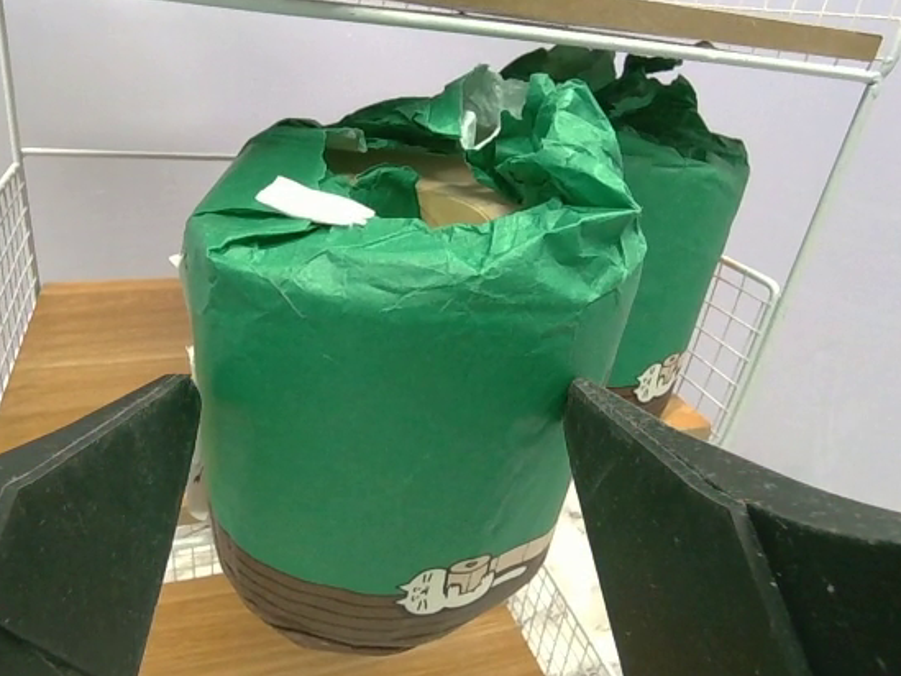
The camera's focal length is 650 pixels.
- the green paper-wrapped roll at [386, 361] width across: 96mm
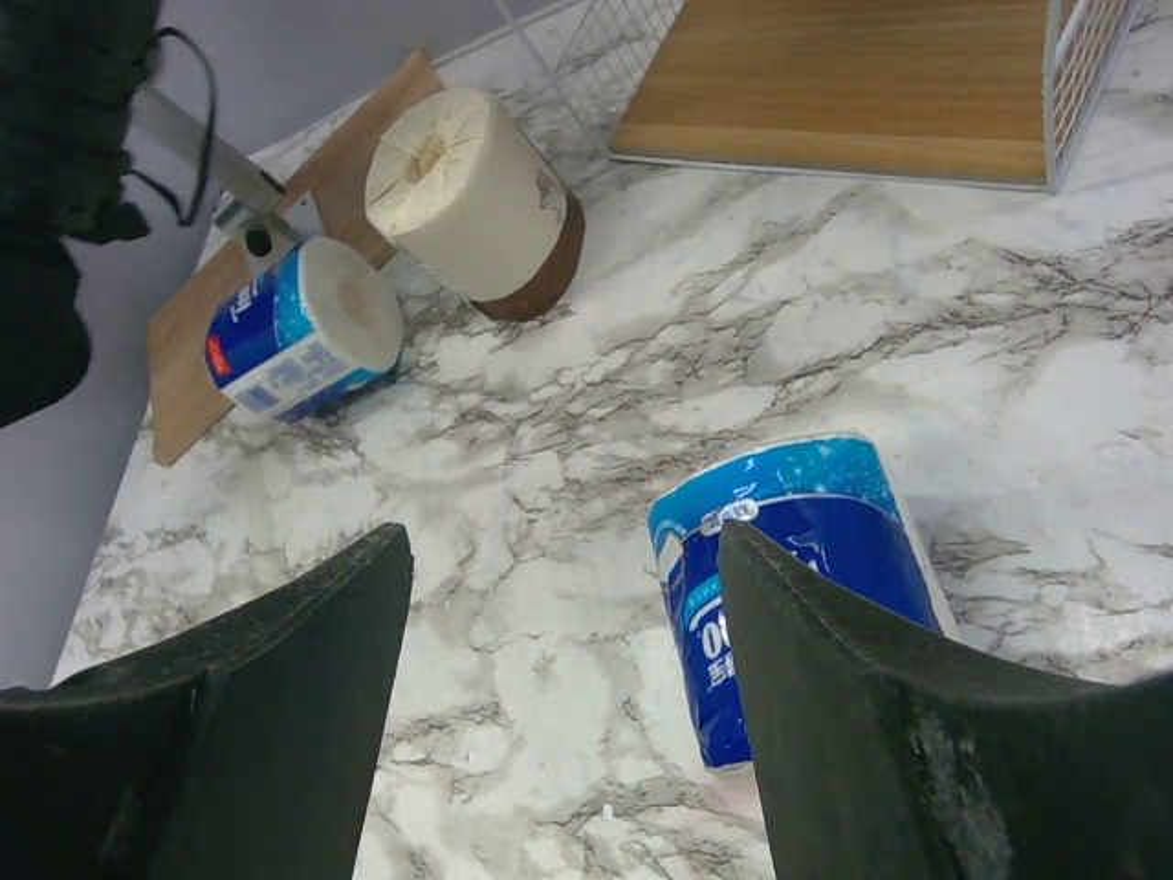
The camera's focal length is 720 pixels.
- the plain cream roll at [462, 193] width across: 105mm
